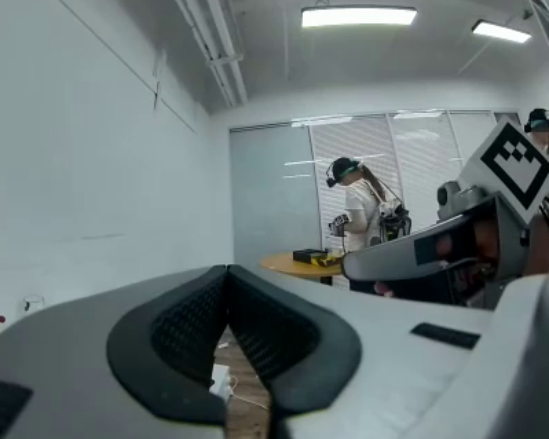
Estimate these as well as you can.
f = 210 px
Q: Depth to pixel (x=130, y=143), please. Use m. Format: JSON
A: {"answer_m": 0.97}
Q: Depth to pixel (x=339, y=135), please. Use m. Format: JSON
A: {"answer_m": 2.42}
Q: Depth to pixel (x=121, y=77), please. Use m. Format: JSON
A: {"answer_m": 0.80}
